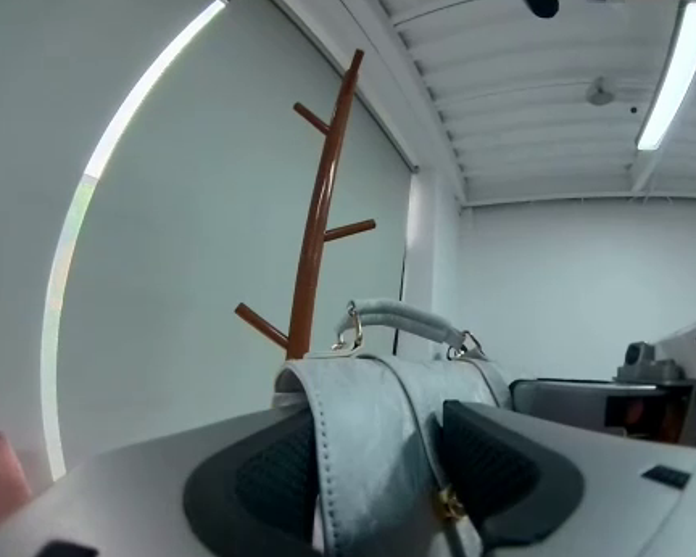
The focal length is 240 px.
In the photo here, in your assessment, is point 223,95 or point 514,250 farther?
point 514,250

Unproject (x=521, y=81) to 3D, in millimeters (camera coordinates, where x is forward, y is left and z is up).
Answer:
(1168, -1160, 1419)

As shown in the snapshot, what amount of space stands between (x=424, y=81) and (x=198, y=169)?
5.450 ft

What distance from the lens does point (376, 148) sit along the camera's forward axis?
1.493 meters

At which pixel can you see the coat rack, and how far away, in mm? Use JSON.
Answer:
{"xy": [321, 216], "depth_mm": 375}

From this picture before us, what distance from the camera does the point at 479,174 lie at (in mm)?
2304

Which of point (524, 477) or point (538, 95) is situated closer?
point (524, 477)

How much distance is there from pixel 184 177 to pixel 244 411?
0.735m

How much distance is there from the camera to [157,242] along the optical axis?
557mm

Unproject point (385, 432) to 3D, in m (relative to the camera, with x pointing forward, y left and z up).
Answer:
(0.083, -0.013, -0.059)

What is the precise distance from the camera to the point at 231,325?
72.1cm

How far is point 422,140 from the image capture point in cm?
171.1

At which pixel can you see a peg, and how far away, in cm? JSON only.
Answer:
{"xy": [263, 329], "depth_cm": 32.5}

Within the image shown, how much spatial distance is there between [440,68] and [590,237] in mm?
2171

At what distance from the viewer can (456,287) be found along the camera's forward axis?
2.338 metres

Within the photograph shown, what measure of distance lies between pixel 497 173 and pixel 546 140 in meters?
0.656

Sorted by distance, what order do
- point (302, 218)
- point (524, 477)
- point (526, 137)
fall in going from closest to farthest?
point (524, 477), point (302, 218), point (526, 137)

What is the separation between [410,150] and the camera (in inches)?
69.84

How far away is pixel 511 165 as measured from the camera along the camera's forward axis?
6.631 ft

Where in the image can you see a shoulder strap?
[408,316]
